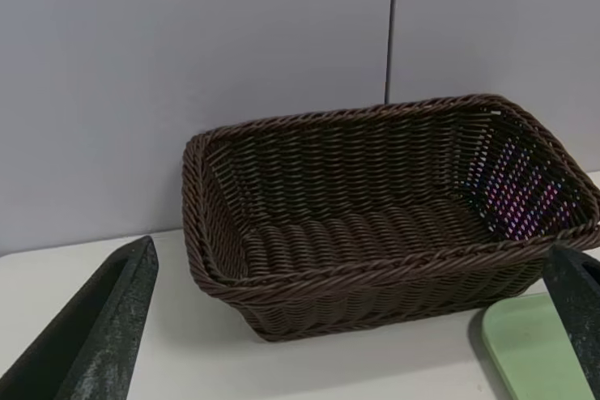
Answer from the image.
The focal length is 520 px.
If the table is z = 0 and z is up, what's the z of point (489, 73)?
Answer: 12.7 cm
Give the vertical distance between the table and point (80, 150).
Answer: 10.3 cm
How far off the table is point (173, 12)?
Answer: 20.5 cm
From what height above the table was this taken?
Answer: 33.2 cm
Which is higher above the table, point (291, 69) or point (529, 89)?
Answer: point (291, 69)
